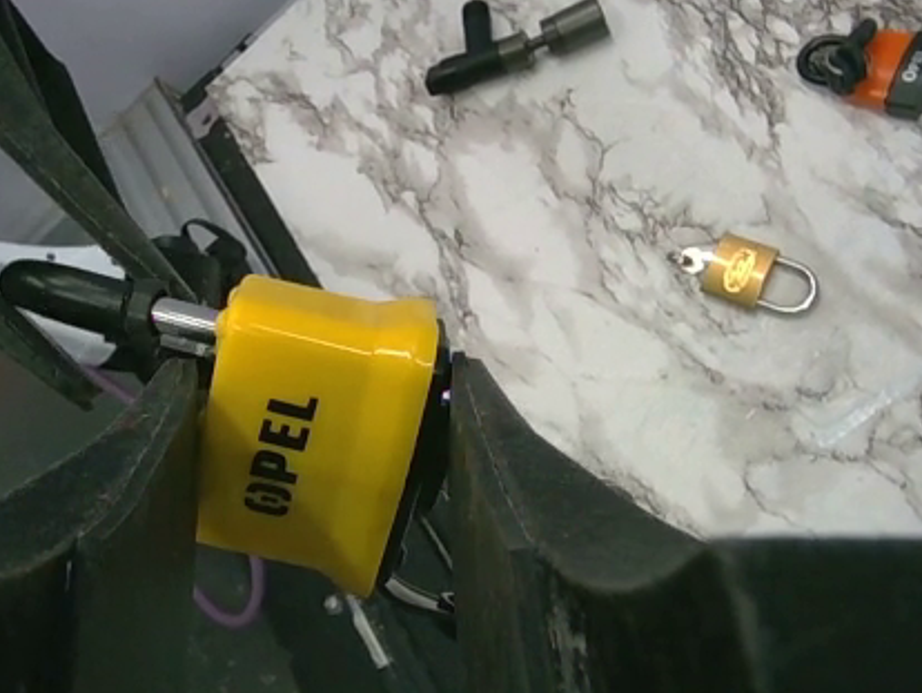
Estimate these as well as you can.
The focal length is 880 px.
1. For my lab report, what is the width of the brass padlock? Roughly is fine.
0.03m, roughly.
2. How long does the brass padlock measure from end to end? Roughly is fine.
That's around 0.08m.
